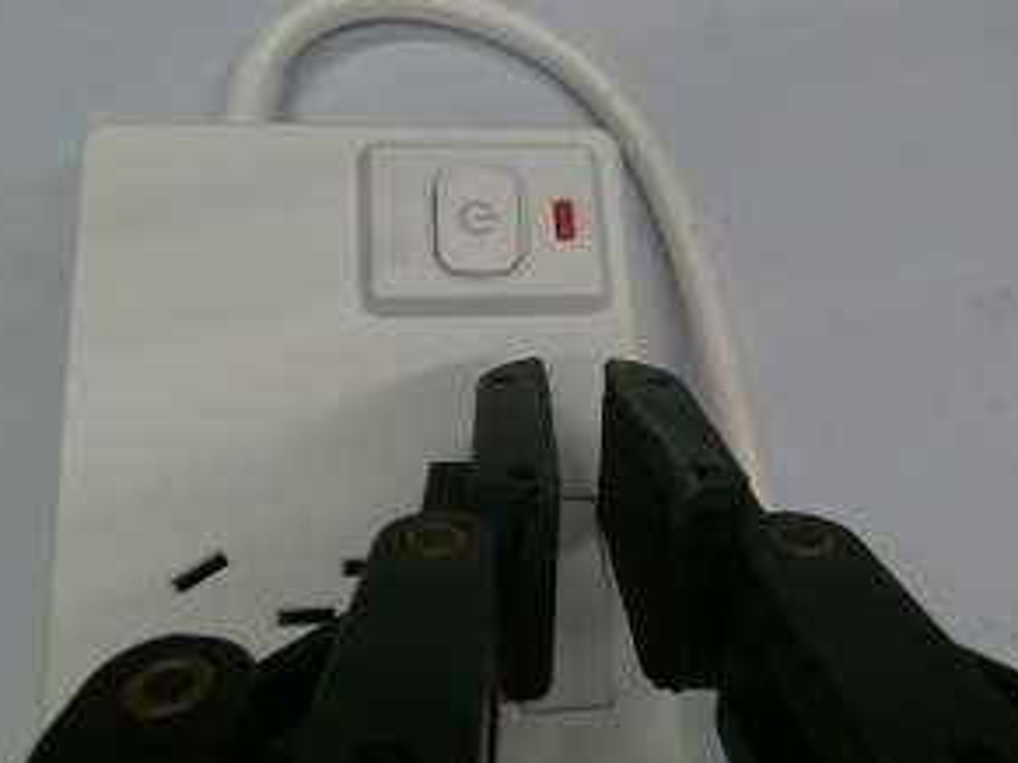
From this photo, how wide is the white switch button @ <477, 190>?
1.3 cm
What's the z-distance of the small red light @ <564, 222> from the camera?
12.0 cm
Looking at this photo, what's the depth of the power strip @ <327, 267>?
11.6 cm
